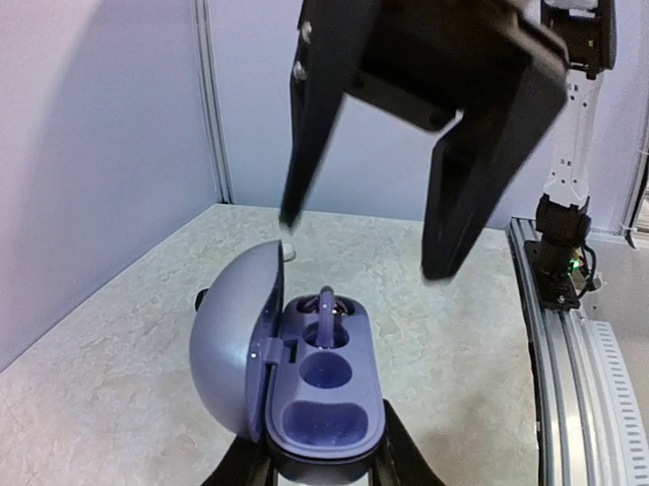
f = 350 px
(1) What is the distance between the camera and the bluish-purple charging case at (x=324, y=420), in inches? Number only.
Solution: 2.8
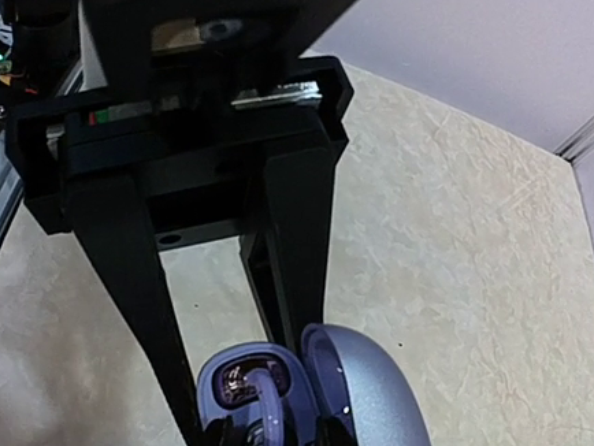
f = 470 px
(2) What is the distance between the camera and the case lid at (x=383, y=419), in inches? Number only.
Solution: 3.3
